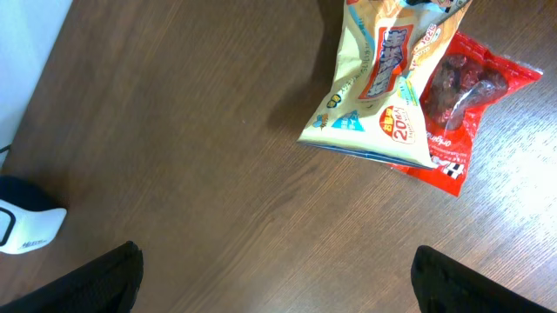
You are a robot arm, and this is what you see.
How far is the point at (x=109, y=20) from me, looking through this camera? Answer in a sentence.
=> In camera coordinates, the point at (x=109, y=20) has a depth of 403 millimetres.
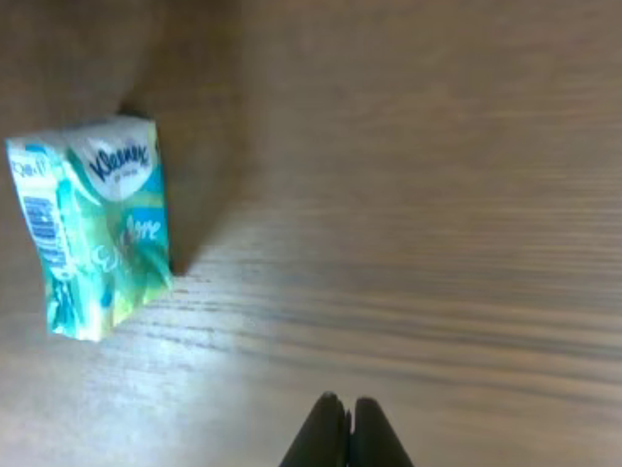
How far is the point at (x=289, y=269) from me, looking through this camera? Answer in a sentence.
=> In camera coordinates, the point at (x=289, y=269) has a depth of 221 millimetres.
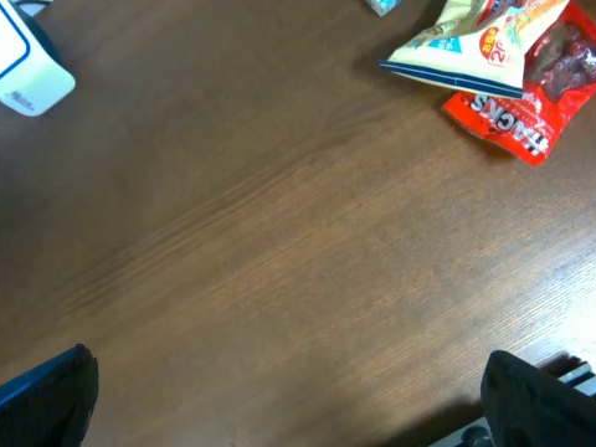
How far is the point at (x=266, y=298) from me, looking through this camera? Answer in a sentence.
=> In camera coordinates, the point at (x=266, y=298) has a depth of 468 millimetres.
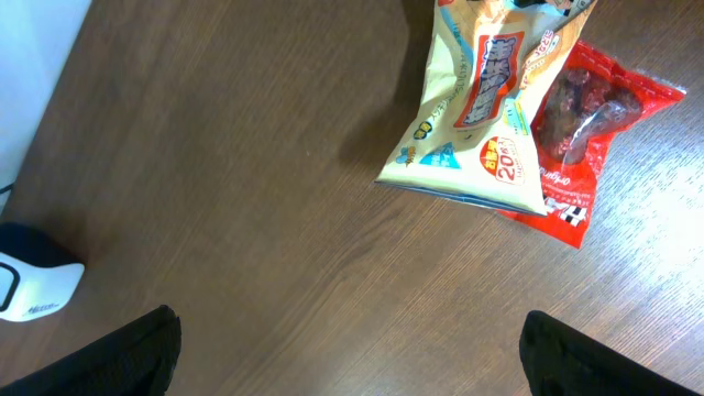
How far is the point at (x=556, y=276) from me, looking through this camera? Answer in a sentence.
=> In camera coordinates, the point at (x=556, y=276) has a depth of 354 millimetres.
